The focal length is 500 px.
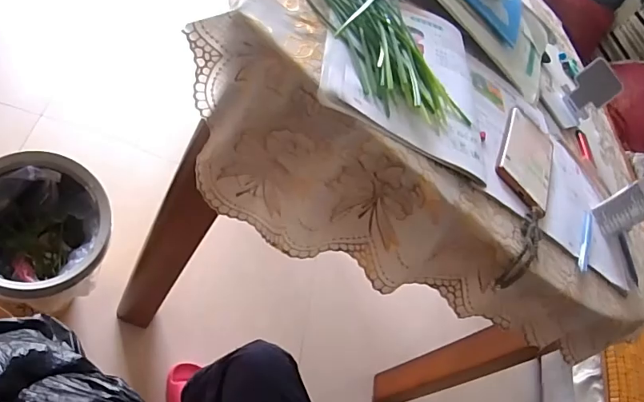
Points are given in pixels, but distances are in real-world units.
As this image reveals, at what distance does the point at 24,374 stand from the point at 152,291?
0.514 m

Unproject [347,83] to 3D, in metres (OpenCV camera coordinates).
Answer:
(0.025, -0.106, 0.436)

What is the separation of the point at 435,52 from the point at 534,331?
33.7cm

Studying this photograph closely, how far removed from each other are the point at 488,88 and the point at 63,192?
2.337 ft

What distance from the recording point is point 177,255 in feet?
2.365

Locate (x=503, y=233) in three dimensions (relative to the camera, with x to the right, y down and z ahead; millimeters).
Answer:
(176, 23, 455)

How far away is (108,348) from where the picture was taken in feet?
2.979

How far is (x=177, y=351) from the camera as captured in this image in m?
0.950

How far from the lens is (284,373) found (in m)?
0.550

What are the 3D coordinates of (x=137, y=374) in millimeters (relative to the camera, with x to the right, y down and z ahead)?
(-373, 348, 905)

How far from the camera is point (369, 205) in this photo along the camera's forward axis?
475mm

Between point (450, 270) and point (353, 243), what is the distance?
10.4cm

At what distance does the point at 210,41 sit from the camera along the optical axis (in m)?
0.450

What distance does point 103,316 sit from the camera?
934 millimetres

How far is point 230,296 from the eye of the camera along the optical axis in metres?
1.092

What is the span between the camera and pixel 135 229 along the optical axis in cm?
110.2
